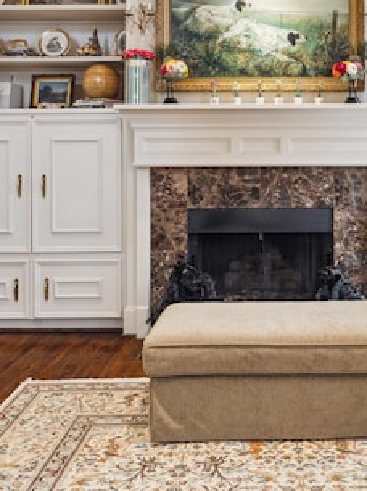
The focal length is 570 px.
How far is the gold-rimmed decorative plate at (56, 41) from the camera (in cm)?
424.6
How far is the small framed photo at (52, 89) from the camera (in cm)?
432.0
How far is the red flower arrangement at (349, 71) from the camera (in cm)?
382.5
